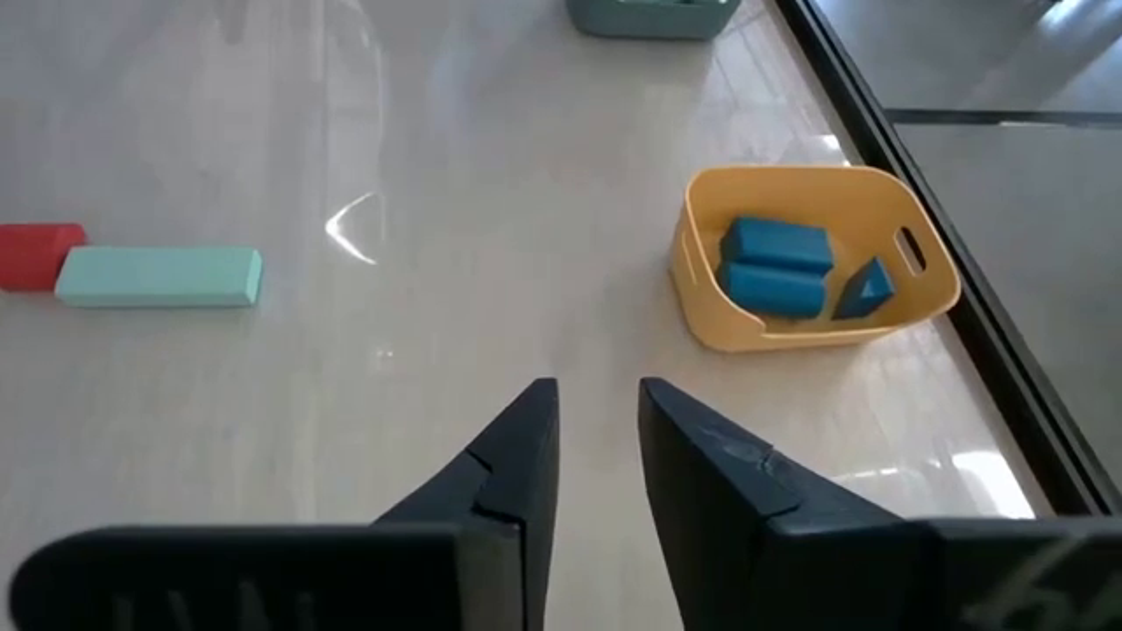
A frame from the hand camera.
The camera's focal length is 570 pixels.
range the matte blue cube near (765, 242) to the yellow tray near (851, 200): 3 inches
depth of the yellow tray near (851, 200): 14 inches
